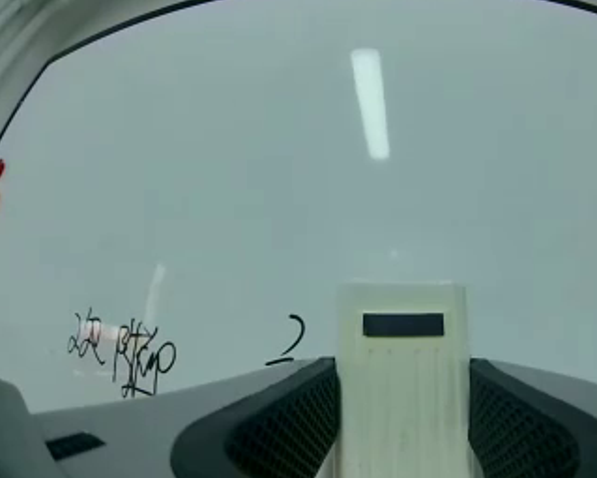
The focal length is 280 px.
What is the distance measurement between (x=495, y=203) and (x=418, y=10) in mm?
210

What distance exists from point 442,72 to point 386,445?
0.739ft

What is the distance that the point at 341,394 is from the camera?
0.328 feet

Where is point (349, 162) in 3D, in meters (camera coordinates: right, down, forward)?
(0.028, -0.046, 0.164)

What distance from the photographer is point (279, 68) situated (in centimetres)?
21.5

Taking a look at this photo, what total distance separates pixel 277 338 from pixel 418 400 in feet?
0.25

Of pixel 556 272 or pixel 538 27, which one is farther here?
pixel 538 27

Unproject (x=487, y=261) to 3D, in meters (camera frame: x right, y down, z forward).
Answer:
(0.092, 0.013, 0.119)

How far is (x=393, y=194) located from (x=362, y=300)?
0.07m

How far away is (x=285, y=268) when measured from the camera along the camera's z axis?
0.15m

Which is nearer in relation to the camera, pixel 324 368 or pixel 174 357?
pixel 324 368

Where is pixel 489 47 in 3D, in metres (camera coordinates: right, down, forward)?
(0.142, -0.159, 0.163)

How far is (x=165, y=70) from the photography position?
10.58 inches

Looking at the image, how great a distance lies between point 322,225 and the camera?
0.511 feet

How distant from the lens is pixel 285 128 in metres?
0.19

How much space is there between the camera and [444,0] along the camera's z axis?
198 millimetres

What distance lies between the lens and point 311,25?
228 millimetres

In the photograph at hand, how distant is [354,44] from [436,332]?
0.736 feet

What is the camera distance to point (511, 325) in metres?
0.11

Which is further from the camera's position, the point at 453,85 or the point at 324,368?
the point at 453,85

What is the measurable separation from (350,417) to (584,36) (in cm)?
36.2
